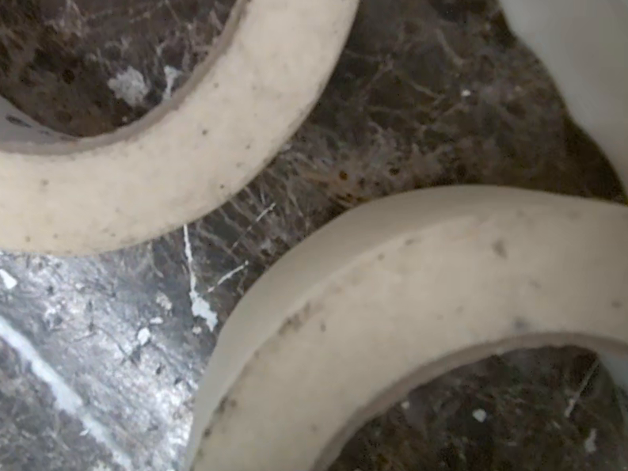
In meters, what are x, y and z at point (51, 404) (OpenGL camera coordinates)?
(-0.072, -0.043, -0.138)

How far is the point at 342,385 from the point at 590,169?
0.090m

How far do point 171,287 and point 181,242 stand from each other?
0.038 ft

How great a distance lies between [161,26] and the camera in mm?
123

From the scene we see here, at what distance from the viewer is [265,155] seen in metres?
0.095

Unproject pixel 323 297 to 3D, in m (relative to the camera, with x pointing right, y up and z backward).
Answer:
(0.001, -0.008, -0.080)

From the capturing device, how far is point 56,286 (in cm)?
13.2

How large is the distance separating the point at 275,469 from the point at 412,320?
30 millimetres

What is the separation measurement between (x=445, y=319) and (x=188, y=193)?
0.048m

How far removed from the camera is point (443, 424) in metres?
0.147

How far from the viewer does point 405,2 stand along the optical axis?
12.7 cm

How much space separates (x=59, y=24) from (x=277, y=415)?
0.101m

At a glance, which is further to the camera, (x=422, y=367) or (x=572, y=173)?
(x=572, y=173)

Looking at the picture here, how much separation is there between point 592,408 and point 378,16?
107 millimetres

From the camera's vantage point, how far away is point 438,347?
0.083m

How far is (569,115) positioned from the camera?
134 millimetres

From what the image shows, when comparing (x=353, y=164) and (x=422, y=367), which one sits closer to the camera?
(x=422, y=367)

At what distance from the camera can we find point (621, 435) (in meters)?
0.151

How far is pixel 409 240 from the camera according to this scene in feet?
0.262

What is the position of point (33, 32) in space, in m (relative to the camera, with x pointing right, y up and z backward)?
(-0.069, 0.046, -0.120)

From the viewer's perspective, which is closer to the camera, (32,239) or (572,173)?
(32,239)
